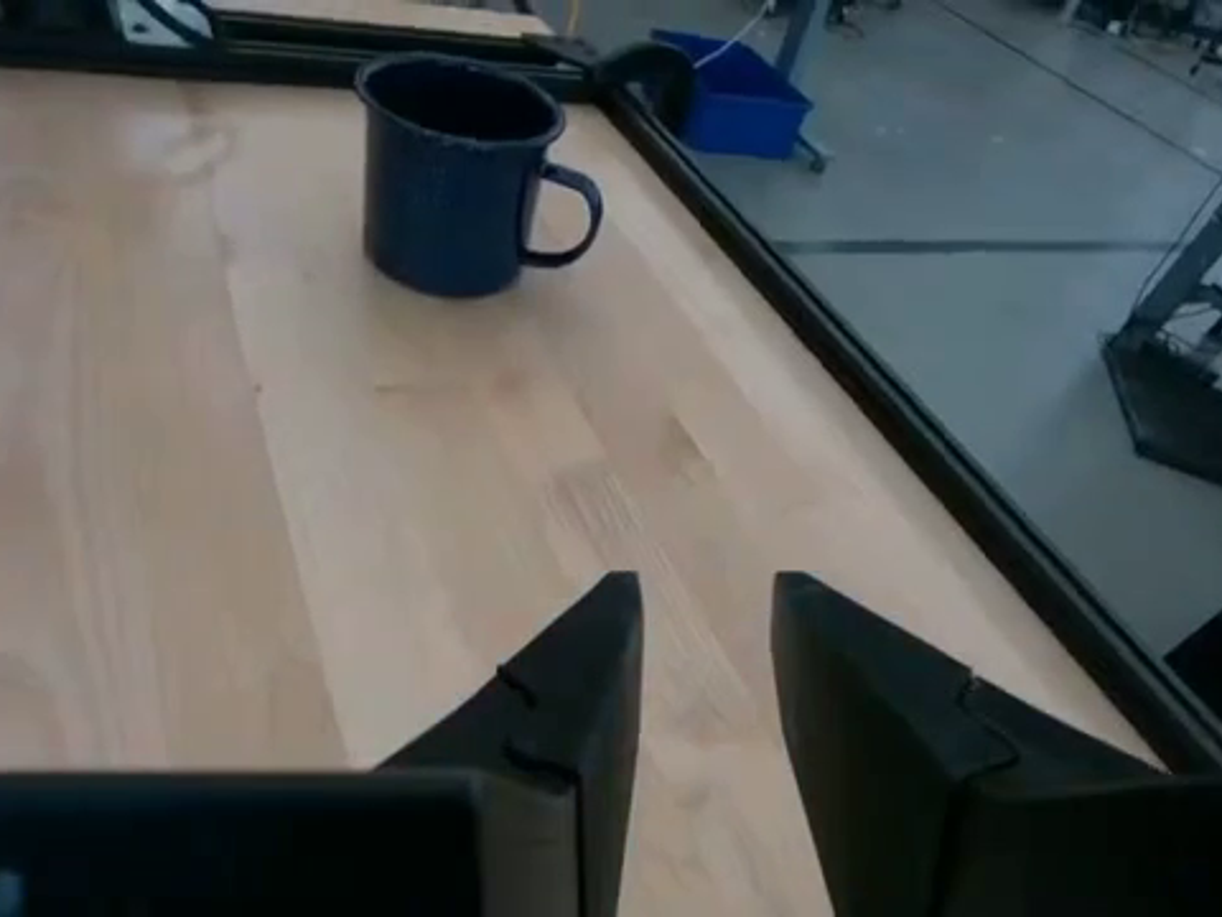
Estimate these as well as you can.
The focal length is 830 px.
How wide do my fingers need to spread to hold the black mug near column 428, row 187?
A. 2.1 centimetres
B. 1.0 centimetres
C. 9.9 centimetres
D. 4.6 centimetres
C. 9.9 centimetres
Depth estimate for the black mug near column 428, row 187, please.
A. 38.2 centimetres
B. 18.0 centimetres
A. 38.2 centimetres
